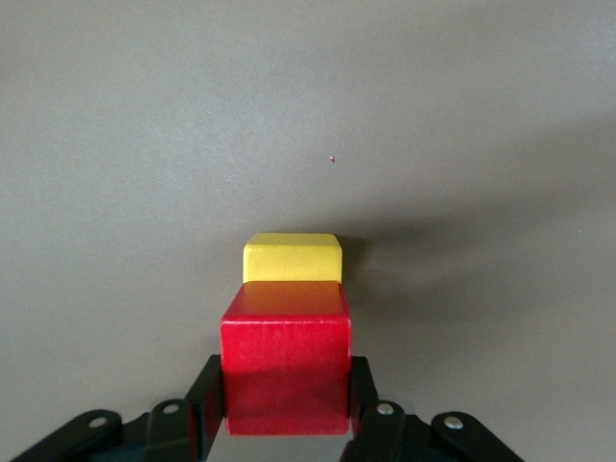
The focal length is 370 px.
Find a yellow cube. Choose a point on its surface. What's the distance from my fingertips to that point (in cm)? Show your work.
Where the fingertips would meet: pixel (287, 376), depth ≈ 16.4 cm
Yellow cube: pixel (292, 259), depth ≈ 17.9 cm
Ahead = object depth − fingertip depth = 17.9 − 16.4 = 1.5 cm
Right of the fingertips ≈ 0.1 cm
Down from the fingertips ≈ -5.1 cm
Total distance = √(ahead² + right² + down²) = √(1.5² + 0.1² + (-5.1)²) = 5.3 cm
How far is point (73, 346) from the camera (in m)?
0.23
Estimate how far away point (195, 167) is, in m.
0.22
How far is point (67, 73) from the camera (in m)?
0.21
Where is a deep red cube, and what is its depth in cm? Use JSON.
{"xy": [286, 357], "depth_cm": 13.7}
